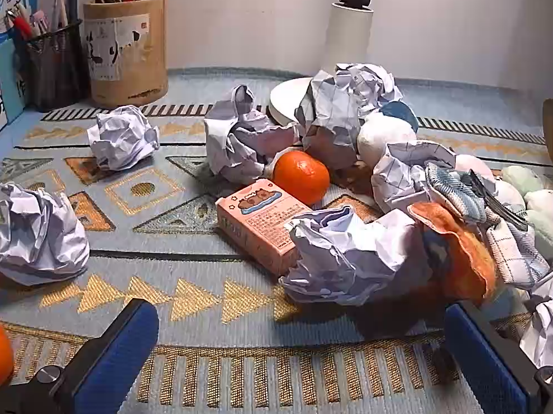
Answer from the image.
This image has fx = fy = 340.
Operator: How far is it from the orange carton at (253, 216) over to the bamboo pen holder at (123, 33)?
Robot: 25.2 cm
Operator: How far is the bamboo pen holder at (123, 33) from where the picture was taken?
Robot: 28.5 cm
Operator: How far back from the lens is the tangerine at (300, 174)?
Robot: 21.9 cm
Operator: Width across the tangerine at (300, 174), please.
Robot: 3.7 cm
